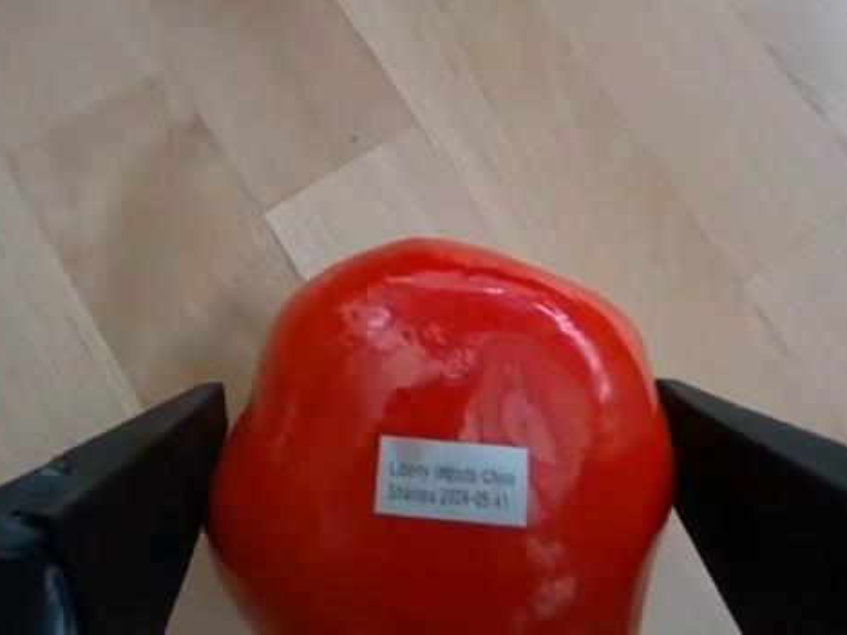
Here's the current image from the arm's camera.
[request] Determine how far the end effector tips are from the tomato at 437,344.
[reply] 3.3 cm away.
